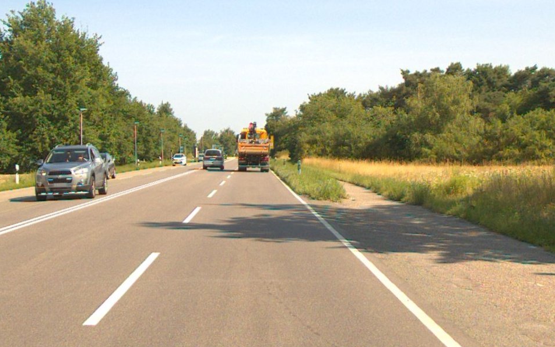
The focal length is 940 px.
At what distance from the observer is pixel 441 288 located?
11168mm

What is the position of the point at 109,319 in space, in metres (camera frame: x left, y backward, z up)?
(1.57, -8.83, -1.30)

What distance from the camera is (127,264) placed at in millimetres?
12845

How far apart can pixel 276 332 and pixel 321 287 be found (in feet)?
9.06

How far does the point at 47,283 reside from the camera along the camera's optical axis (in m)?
11.0

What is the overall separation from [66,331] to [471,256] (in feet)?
27.9

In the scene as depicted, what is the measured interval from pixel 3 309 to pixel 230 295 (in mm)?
2386

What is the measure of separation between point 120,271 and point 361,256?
12.5 feet

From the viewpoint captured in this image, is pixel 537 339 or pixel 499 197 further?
pixel 499 197

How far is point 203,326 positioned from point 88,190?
23.2 metres

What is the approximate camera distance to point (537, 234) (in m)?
17.6

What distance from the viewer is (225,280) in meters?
11.3

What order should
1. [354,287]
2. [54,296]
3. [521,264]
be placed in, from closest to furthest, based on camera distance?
[54,296] < [354,287] < [521,264]

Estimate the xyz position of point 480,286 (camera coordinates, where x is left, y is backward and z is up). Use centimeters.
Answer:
(-246, -1146, -130)

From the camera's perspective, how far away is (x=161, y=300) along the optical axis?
32.2 ft

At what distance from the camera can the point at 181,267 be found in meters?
12.7

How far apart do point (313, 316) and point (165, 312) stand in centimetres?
144

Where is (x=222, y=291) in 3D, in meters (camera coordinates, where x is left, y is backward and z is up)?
(0.61, -10.45, -1.25)

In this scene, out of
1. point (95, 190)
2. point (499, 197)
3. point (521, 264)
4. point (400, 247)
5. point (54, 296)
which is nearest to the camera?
point (54, 296)

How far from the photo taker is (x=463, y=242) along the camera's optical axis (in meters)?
17.2

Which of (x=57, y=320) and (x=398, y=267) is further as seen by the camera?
(x=398, y=267)

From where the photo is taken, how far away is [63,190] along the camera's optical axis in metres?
30.9
